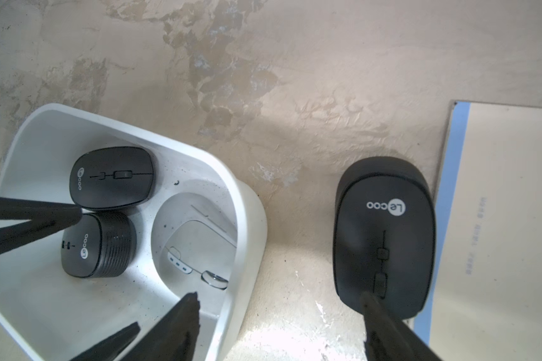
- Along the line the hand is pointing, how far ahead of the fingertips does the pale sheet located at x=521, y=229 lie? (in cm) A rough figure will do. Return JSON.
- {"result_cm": 4}
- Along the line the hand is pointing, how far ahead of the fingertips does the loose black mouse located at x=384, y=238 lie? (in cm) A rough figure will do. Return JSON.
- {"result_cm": 4}
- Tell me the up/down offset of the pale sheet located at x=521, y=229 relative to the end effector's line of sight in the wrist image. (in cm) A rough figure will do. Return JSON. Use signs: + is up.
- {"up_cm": 1}
